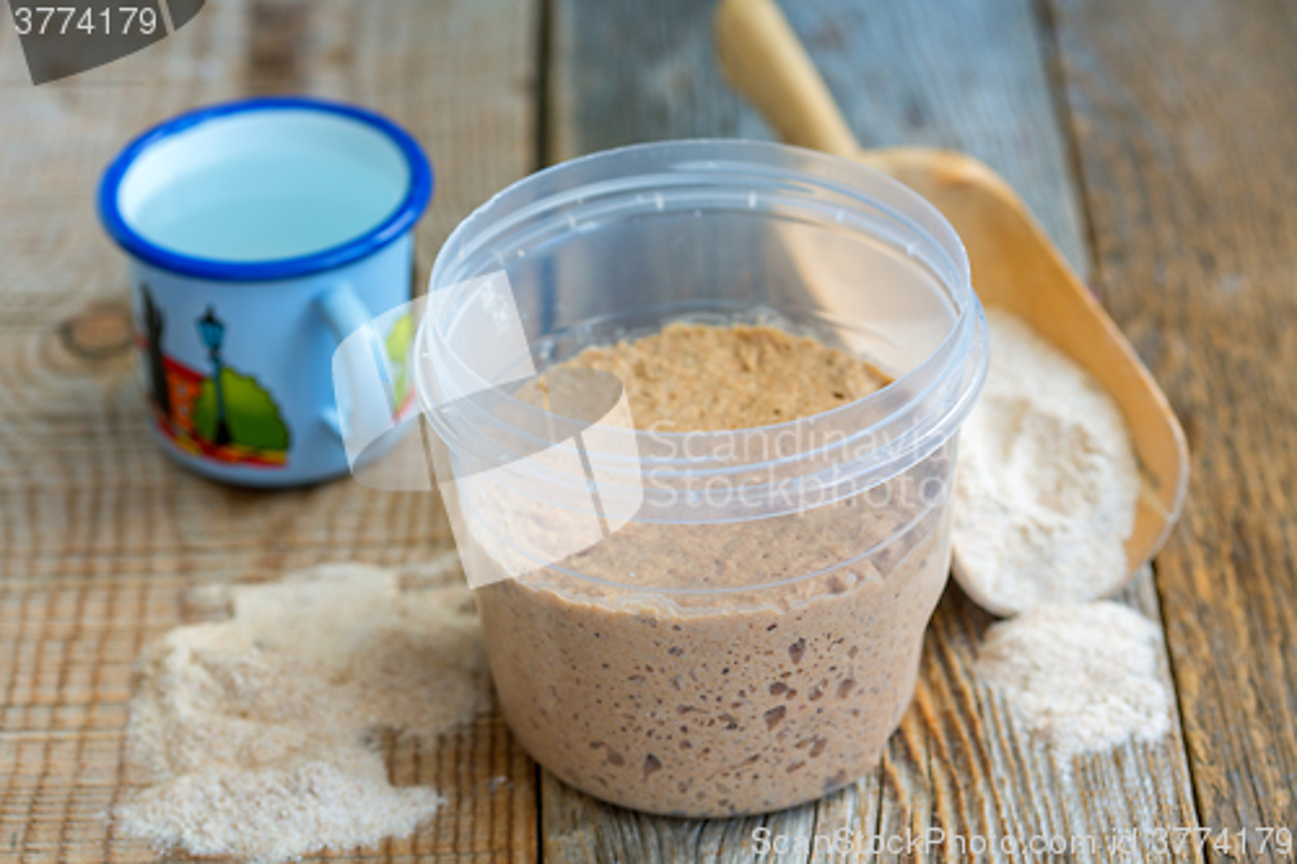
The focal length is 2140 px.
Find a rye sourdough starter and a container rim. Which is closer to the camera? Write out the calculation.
Rye sourdough starter: at (753, 616), depth ≈ 41.3 cm
Container rim: at (712, 159), depth ≈ 47.1 cm
Comparison: 41.3 < 47.1
Closer: rye sourdough starter
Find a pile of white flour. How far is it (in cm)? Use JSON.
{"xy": [1041, 478], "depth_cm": 51.2}
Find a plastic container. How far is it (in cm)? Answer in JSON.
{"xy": [725, 520], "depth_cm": 40.5}
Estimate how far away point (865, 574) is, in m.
0.421
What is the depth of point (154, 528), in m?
0.526
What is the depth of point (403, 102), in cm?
68.3
